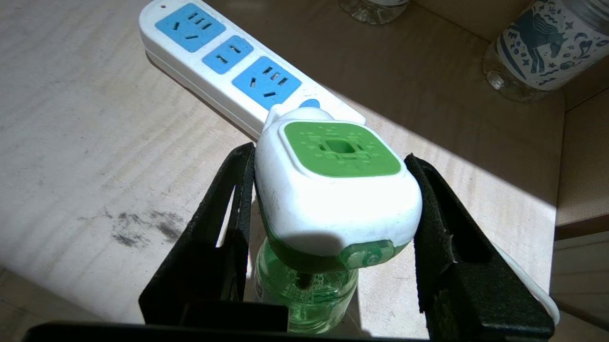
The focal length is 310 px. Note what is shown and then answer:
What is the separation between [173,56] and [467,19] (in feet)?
0.935

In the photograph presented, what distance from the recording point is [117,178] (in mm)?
191

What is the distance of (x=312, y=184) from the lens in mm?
87

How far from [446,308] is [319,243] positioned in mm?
37

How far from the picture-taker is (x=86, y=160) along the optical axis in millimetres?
191

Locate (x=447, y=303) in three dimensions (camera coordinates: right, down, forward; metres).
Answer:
(0.037, 0.034, 0.079)

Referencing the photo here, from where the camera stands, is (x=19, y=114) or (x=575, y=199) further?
(x=575, y=199)

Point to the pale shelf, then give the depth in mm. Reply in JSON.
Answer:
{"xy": [72, 142], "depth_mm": 194}

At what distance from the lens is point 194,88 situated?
21.5cm

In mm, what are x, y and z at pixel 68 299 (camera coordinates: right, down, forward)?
(-130, 70, 167)

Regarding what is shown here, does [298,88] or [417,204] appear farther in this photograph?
[298,88]

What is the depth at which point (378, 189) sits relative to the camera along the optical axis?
90mm

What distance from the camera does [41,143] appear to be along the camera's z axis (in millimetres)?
190

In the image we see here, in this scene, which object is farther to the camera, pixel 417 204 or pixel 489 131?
pixel 489 131

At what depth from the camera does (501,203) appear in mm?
240

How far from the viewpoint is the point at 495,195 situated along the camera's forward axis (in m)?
0.242

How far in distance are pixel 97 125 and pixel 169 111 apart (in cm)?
4.5
